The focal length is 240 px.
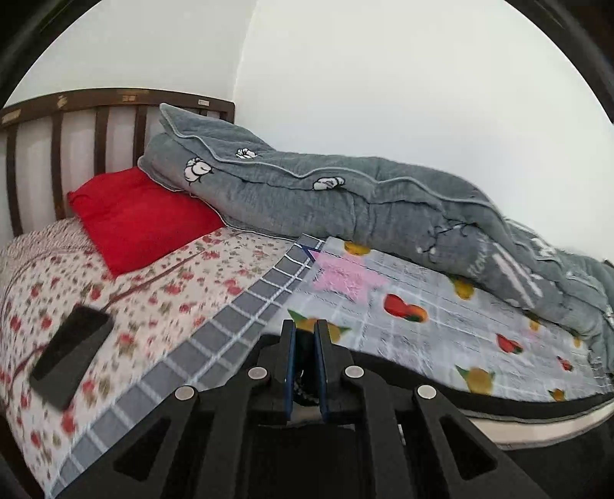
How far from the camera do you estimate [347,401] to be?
6.8 cm

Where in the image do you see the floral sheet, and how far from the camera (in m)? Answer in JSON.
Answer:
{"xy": [173, 292], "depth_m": 0.294}

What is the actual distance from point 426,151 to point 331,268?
53.4cm

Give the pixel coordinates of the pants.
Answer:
[402,372]

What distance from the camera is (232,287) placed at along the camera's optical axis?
1.092ft

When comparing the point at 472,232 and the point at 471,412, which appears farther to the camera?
the point at 472,232

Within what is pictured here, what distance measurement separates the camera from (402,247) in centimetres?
46.8

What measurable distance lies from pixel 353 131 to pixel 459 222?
17.84 inches

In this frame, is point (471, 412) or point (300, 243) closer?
point (471, 412)

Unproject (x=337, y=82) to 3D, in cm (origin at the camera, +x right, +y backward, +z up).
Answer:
(11.4, -61.3, 62.2)

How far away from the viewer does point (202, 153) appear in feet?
1.497

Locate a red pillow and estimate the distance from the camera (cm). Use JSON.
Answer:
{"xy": [142, 219], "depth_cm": 37.1}

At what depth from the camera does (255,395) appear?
0.070 metres

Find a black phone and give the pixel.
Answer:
(69, 361)

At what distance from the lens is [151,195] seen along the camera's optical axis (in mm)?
432

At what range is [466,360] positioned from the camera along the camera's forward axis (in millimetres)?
262

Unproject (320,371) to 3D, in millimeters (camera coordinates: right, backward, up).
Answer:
(7, -83, -39)

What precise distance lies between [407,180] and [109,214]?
0.625 meters

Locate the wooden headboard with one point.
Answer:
[79,100]

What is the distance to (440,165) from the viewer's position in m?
0.604

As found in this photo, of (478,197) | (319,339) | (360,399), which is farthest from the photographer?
(478,197)

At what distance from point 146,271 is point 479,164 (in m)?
0.899
